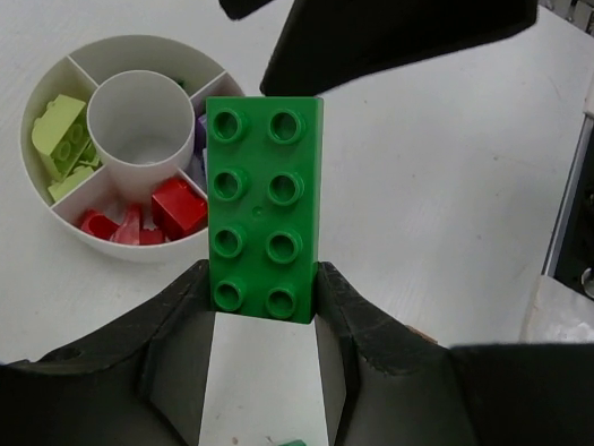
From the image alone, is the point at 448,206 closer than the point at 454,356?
No

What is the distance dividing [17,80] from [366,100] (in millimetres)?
313

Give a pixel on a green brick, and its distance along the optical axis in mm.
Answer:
[264, 207], 126 mm

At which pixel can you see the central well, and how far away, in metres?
(143, 120), 0.294 metres

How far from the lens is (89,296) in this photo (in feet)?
1.10

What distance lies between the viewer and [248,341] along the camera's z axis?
14.04 inches

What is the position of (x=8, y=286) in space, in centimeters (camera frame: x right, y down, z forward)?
(-21.6, 4.8, 32.1)

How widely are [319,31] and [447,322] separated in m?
0.34

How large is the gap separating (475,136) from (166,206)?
0.34m

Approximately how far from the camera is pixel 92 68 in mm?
292

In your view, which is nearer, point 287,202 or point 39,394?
point 39,394

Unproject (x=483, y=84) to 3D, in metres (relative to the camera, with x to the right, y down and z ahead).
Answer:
(0.202, -0.150, 0.483)

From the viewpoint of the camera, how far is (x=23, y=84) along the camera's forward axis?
359 mm

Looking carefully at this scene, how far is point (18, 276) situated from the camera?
0.32 m

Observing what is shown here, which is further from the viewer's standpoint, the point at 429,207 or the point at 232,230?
the point at 429,207

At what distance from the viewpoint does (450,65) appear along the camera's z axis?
479mm

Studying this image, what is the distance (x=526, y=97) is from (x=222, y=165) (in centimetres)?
47.6

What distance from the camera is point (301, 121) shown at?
117 mm

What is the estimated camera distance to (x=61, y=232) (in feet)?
1.11
